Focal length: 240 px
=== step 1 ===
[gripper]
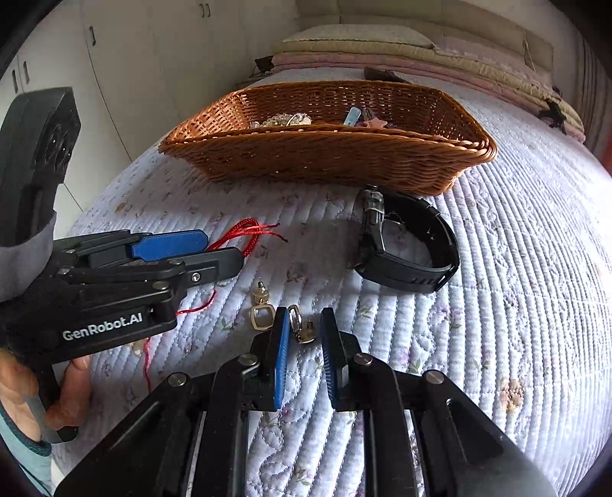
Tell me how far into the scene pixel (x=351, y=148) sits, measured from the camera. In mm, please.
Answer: Approximately 137 millimeters.
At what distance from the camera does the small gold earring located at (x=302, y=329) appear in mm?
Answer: Approximately 121 millimeters.
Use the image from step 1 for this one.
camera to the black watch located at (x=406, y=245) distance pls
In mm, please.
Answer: Approximately 146 millimeters.
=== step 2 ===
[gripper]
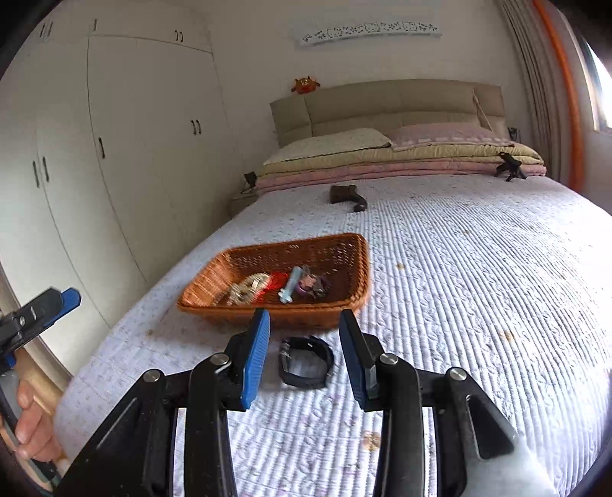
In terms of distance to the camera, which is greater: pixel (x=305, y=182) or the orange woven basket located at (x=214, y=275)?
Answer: Pixel (x=305, y=182).
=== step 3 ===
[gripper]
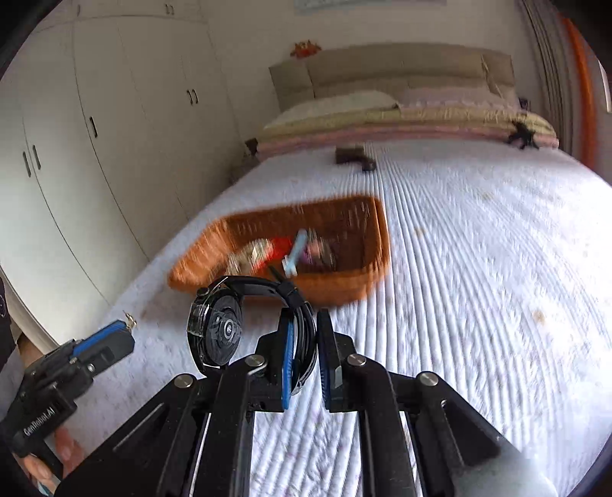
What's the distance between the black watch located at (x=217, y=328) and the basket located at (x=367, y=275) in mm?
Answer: Approximately 141 millimeters.
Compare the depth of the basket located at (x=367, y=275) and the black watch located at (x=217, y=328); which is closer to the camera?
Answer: The black watch.
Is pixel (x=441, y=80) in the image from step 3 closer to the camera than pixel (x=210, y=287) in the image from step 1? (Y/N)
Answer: N.
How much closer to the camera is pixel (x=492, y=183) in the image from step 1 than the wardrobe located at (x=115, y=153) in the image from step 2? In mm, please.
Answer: 695 millimeters.
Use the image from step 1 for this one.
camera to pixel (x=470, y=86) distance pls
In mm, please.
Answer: Approximately 625 millimeters.
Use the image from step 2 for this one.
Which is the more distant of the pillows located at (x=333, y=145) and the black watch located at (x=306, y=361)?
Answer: The pillows.
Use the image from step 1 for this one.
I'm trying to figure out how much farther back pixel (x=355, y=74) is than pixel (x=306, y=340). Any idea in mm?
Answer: Approximately 493 millimeters.
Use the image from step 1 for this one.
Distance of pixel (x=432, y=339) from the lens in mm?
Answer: Approximately 107 millimeters.
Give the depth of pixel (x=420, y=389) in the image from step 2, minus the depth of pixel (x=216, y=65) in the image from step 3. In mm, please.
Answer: -1401 millimeters.
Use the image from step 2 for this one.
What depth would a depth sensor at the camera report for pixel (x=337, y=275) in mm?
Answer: Approximately 399 millimeters.
